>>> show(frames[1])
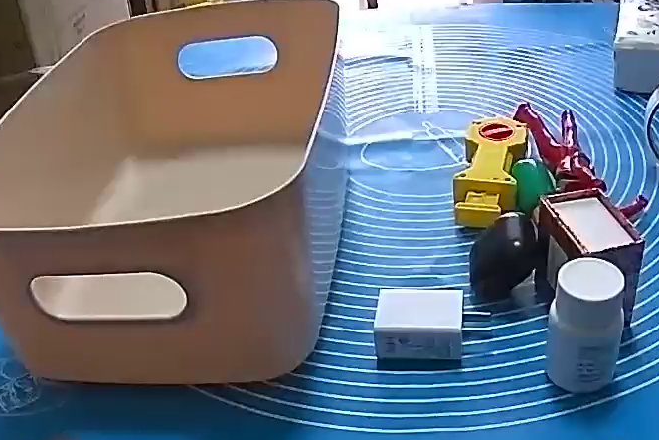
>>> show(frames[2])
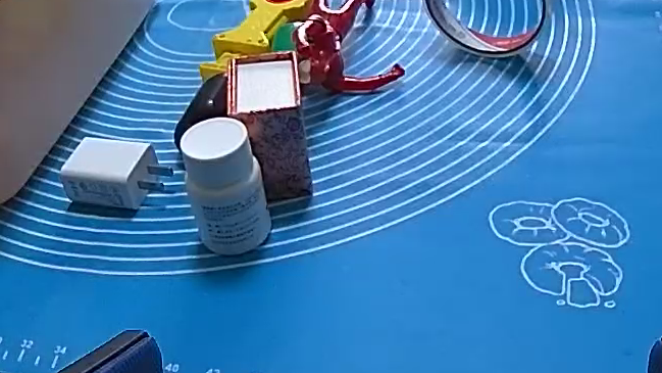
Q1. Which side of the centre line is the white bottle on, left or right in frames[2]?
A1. left

